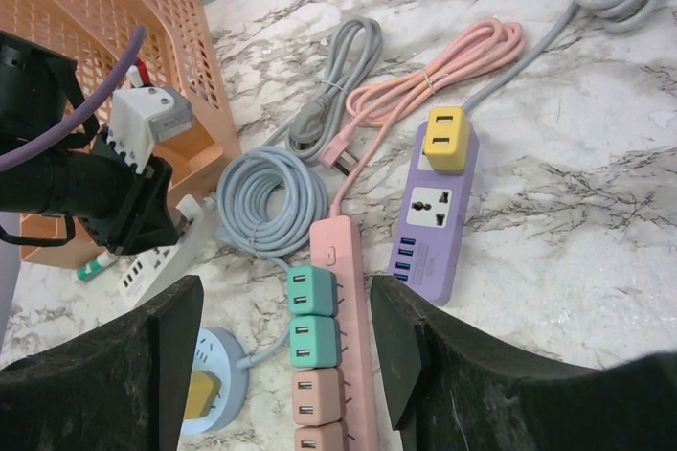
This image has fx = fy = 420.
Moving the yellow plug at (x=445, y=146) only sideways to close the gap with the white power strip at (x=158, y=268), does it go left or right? left
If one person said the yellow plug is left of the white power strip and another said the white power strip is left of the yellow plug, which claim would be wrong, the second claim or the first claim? the first claim
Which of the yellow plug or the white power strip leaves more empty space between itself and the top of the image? the white power strip
